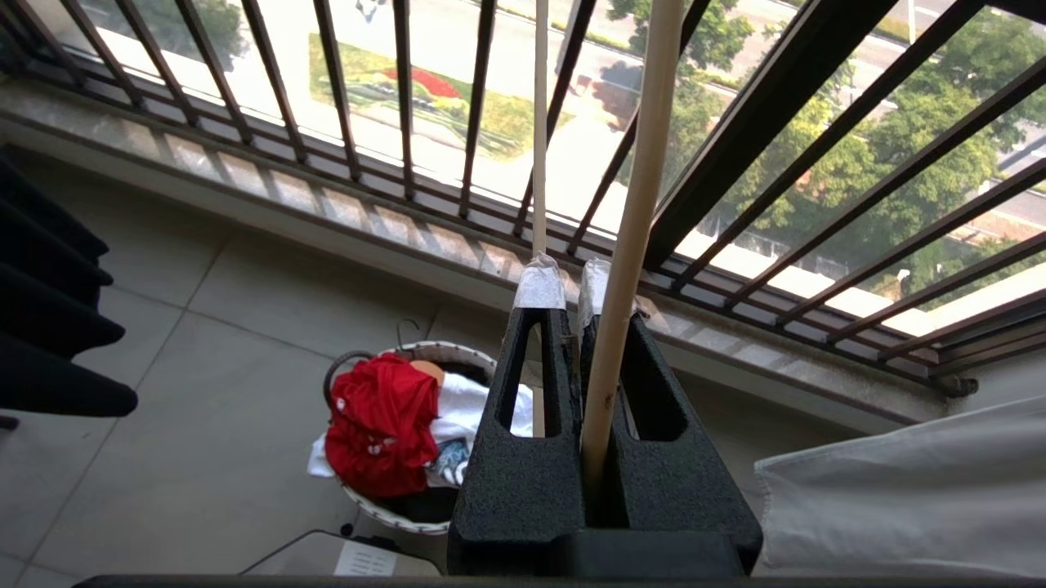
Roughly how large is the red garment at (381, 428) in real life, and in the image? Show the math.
True size ≈ 24.6 cm
Edges: (381, 356), (381, 497)
Size in the image = 497 - 356 = 141 px
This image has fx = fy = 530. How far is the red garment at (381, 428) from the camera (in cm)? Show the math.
Depth = focal length × true size / size in the image = 530 × 24.6 / 141 = 92.5 cm
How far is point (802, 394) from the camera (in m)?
1.262
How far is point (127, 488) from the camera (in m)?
1.157
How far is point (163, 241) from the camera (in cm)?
134.8
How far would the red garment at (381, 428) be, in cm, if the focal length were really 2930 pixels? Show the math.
Depth = focal length × true size / size in the image = 2930 × 24.6 / 141 = 511.2 cm
